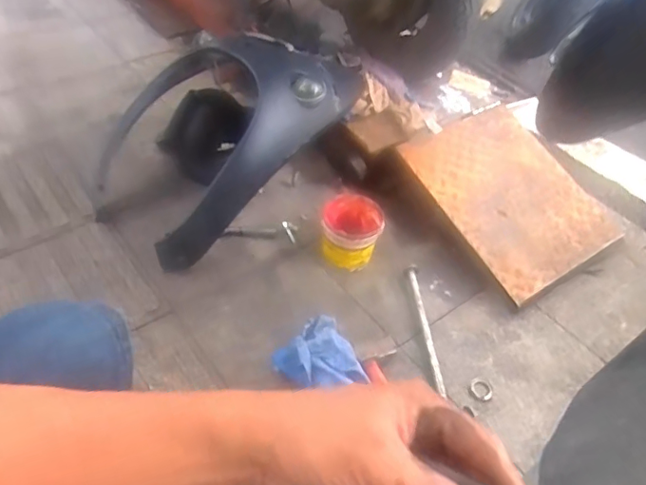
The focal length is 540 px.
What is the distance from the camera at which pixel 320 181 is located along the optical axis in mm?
1289

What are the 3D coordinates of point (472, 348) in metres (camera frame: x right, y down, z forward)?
(0.275, 0.195, 0.993)

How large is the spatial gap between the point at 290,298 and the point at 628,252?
0.756 m

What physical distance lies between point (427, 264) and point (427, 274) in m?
0.047

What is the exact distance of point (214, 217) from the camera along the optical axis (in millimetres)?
1010

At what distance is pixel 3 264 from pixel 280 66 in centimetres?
75.4

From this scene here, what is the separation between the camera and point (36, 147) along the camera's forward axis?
50.09 inches

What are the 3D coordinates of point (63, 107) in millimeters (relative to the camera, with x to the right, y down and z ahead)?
(-639, -330, 1328)

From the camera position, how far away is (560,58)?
1355 mm

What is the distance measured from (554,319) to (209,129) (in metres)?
0.853

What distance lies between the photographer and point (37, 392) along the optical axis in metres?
0.307

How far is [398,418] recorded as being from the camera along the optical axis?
26.9 centimetres

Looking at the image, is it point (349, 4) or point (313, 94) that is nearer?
point (313, 94)

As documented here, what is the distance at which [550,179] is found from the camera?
120.2cm

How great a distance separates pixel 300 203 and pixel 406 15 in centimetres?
51.3

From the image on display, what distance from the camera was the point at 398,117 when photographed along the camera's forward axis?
1.213 meters

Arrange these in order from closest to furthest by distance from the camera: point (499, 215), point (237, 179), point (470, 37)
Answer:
1. point (237, 179)
2. point (499, 215)
3. point (470, 37)

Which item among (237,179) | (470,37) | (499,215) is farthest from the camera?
(470,37)

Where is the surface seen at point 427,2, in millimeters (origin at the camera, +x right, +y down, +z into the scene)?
(241, -556, 1252)

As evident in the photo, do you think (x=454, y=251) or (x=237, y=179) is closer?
(x=237, y=179)

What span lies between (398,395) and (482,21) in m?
1.176

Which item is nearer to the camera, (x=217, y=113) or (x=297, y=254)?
(x=297, y=254)

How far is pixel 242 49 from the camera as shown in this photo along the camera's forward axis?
1.278m
